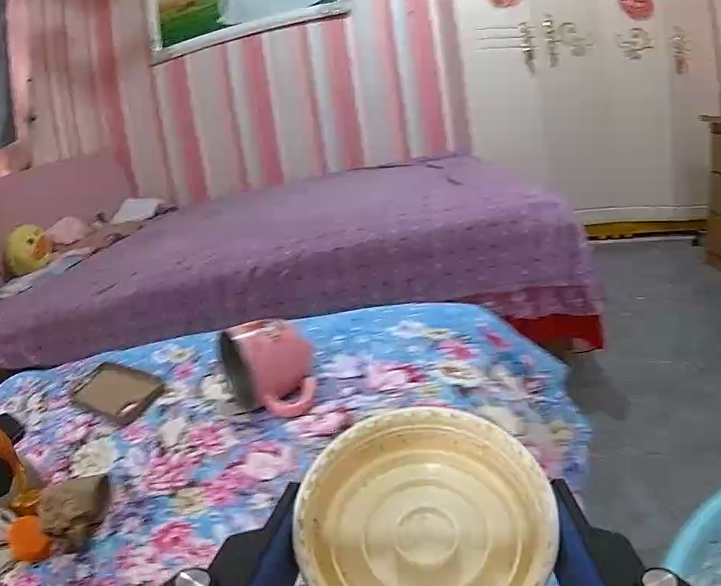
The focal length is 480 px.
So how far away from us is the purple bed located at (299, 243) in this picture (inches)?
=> 44.2 inches, roughly.
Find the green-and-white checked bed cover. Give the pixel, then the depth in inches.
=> I can't tell, because I don't see any green-and-white checked bed cover.
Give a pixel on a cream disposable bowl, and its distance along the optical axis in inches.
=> (426, 541), 3.9 inches
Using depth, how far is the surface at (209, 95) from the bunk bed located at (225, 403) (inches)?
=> I can't see the bunk bed here.
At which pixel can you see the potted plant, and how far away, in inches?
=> I don't see the potted plant anywhere in the frame.
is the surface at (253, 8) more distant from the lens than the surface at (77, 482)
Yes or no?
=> yes
